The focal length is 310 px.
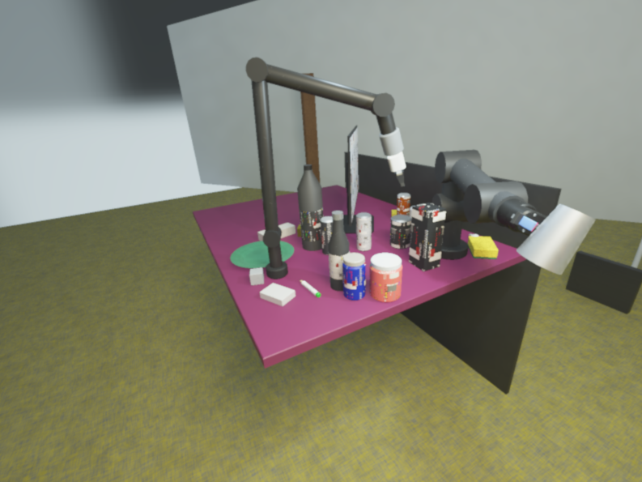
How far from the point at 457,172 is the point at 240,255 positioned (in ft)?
2.540

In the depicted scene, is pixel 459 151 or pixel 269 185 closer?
pixel 269 185

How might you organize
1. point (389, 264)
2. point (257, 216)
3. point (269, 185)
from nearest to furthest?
point (389, 264)
point (269, 185)
point (257, 216)

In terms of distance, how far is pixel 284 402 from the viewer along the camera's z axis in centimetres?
138.4

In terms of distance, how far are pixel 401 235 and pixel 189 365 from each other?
129.7 cm

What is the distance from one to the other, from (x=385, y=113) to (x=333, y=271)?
0.437 metres

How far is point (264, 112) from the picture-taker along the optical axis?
79.8 cm

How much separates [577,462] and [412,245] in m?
0.985

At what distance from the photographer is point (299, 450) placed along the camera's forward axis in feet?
3.893

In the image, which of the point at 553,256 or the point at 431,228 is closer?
the point at 553,256

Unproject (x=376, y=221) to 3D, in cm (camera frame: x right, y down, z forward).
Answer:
(25.5, -8.9, 140.8)

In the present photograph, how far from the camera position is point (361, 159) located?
1.903 m

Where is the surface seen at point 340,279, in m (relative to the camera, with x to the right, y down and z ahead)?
(0.056, 0.111, 0.883)

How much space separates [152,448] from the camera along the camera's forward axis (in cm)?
122.5

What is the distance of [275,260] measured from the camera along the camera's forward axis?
0.968m

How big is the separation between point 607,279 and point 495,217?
1.734m

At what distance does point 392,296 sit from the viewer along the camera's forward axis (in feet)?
2.700

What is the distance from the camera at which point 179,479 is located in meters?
1.113

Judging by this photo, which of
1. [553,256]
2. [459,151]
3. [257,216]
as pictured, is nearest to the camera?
[553,256]

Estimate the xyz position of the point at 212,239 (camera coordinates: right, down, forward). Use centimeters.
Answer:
(-46.6, -0.7, 132.6)

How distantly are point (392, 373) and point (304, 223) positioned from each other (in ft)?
2.930

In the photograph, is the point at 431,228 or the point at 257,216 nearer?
the point at 431,228

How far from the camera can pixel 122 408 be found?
4.595 ft
